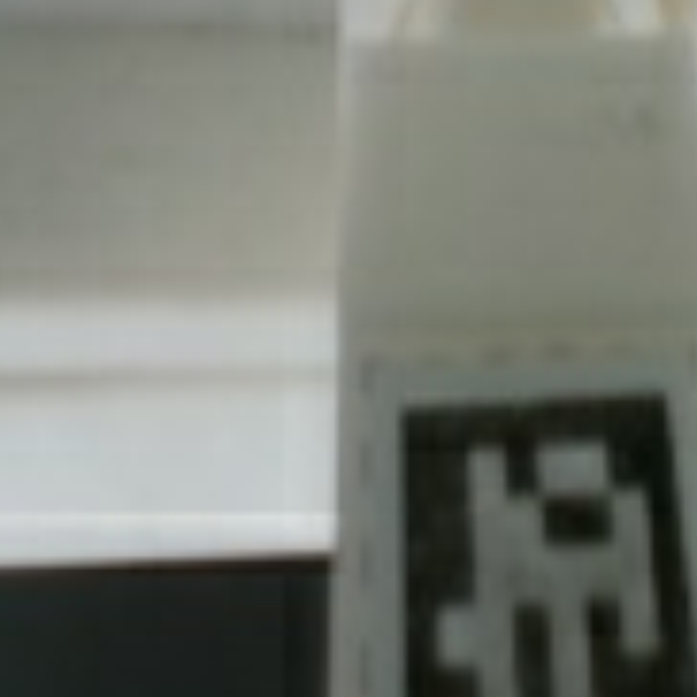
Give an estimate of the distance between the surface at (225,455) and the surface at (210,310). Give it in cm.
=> 1.3 cm
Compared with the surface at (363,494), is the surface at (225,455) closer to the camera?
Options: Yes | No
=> No
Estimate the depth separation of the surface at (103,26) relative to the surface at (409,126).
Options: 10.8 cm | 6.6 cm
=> 6.6 cm
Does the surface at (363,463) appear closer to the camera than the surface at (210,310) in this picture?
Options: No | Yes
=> Yes
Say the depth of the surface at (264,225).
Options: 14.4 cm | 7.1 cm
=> 14.4 cm
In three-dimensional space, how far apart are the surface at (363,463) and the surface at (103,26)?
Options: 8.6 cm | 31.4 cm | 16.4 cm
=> 8.6 cm
